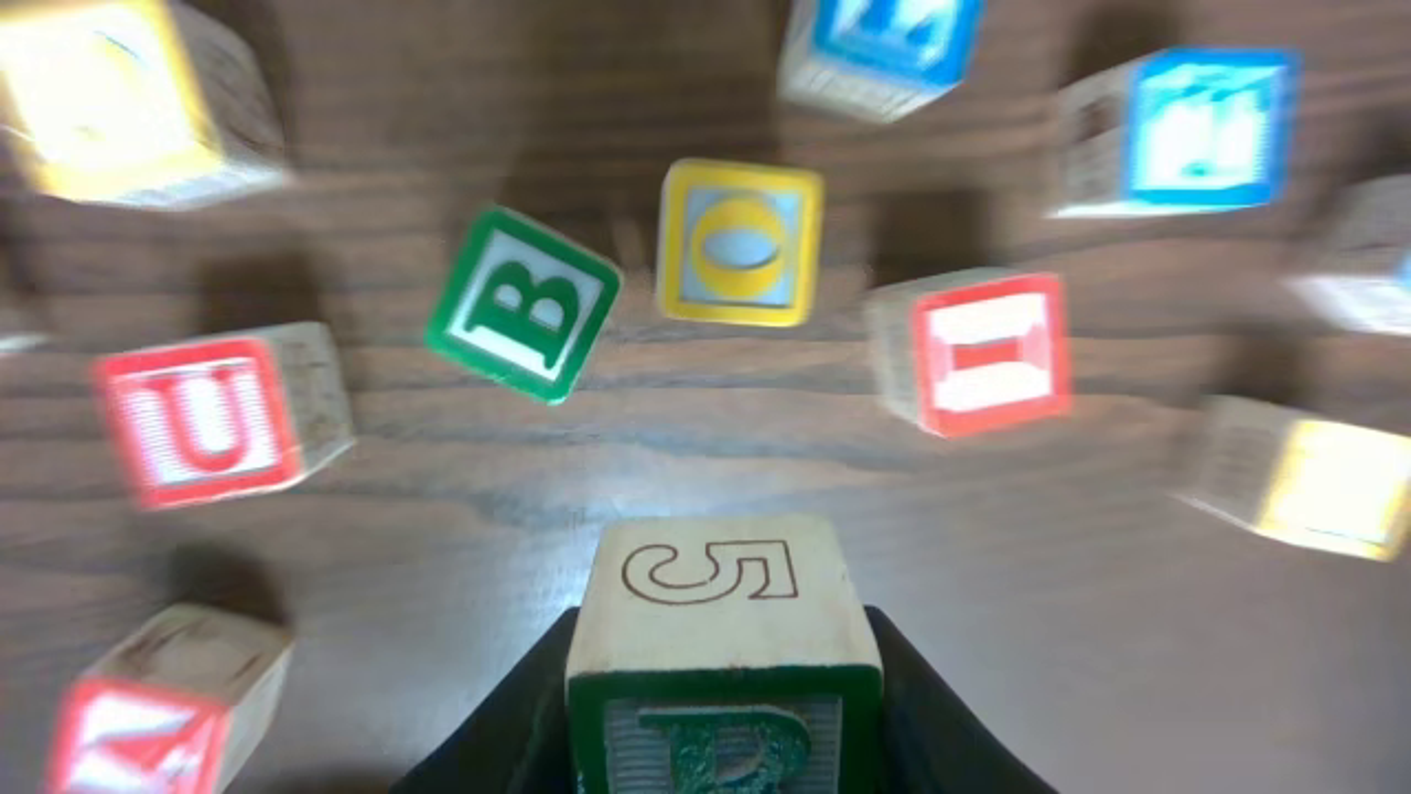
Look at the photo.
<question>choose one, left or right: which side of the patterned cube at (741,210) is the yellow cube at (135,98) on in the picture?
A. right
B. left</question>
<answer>B. left</answer>
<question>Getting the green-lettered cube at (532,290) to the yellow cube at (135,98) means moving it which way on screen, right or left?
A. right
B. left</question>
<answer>B. left</answer>
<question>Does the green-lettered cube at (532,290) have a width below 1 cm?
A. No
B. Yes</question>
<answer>A. No</answer>
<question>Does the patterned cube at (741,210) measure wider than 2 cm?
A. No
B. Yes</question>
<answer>B. Yes</answer>
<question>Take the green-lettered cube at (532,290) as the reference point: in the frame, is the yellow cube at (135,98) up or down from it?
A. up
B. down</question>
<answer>A. up</answer>
